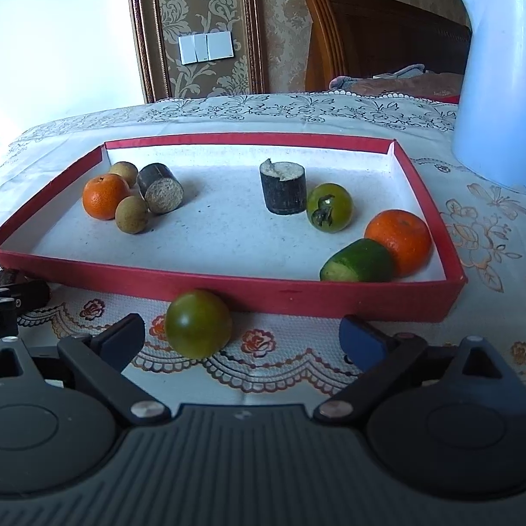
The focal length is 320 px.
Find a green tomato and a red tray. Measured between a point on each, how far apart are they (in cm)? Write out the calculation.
Green tomato: pixel (199, 324), depth ≈ 13.9 cm
Red tray: pixel (251, 291), depth ≈ 15.3 cm
Difference in the image plane ≈ 2.7 cm
Depth difference = 15.3 − 13.9 = 1.4 cm
Distance = √(difference in the image plane² + depth difference²) = √(2.7² + 1.4²) = 3.0 cm
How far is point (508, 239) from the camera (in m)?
0.192
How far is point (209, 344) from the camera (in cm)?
14.1
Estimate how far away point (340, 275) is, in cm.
15.0
